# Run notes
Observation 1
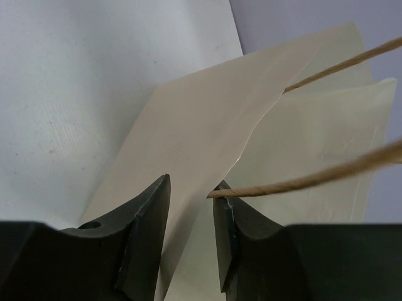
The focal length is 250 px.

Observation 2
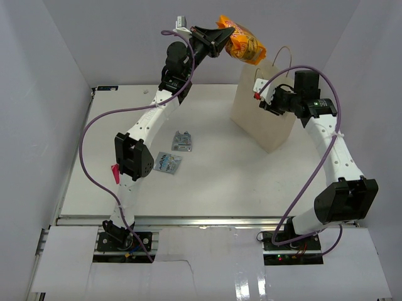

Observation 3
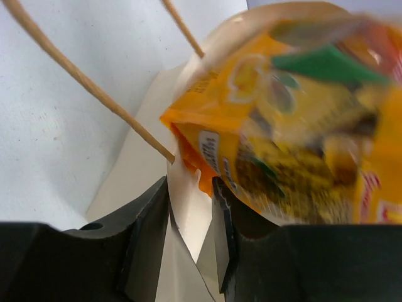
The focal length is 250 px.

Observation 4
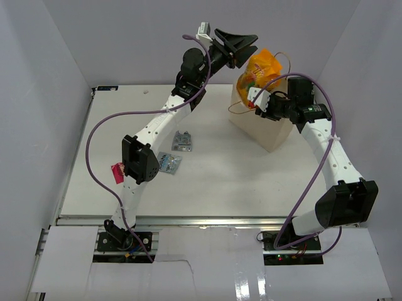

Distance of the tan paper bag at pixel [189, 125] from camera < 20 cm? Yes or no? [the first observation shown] No.
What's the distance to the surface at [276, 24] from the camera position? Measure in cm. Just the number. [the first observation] 46.9
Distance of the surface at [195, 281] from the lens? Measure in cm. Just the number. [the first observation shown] 29.1
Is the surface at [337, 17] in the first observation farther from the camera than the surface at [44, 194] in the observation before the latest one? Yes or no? Yes.
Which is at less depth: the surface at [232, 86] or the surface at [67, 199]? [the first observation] surface at [232, 86]
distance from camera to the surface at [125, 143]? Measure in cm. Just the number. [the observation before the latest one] 36.8
